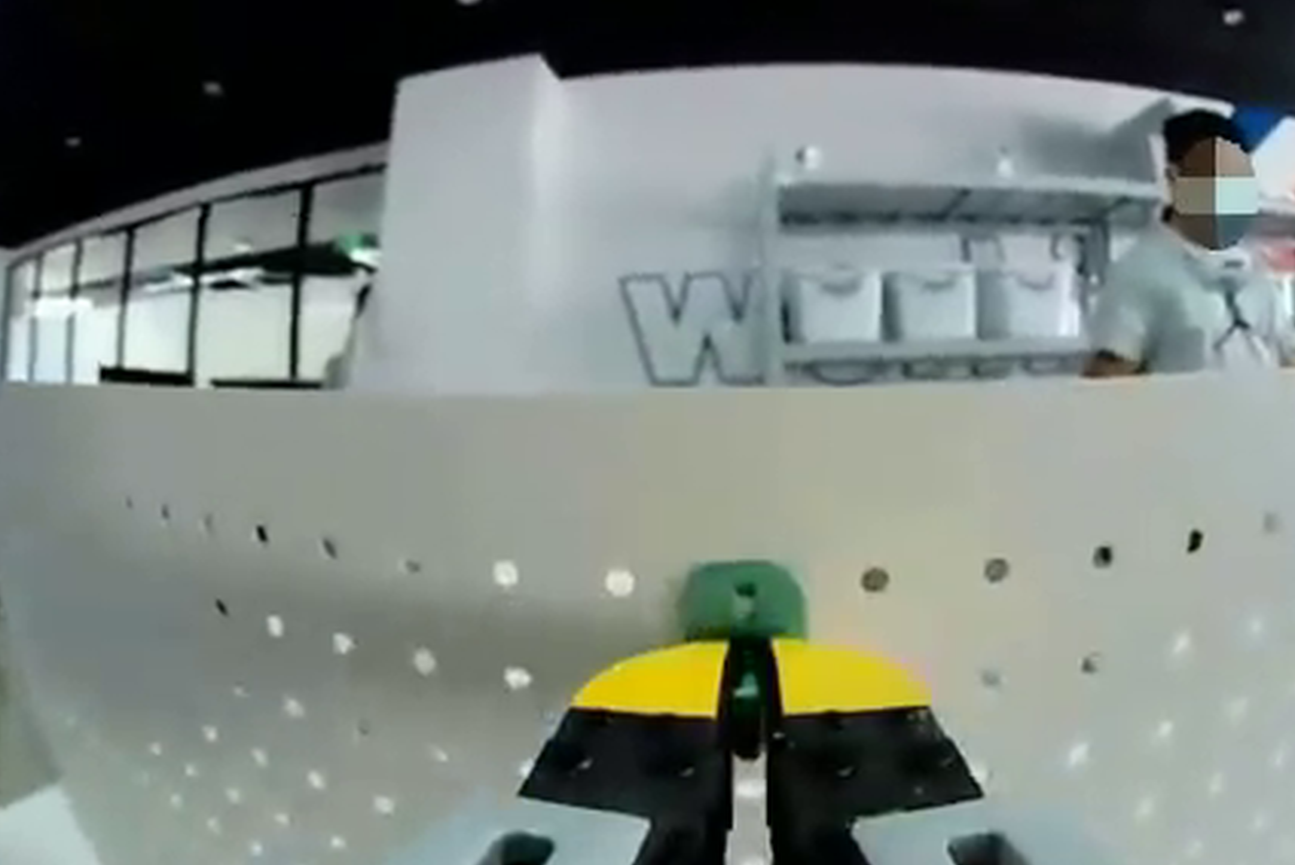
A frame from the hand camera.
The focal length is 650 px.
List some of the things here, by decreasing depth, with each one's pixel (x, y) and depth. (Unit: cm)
white storage bin: [936, 304], 203.5 cm
white storage bin: [844, 304], 202.0 cm
white storage bin: [1027, 301], 200.9 cm

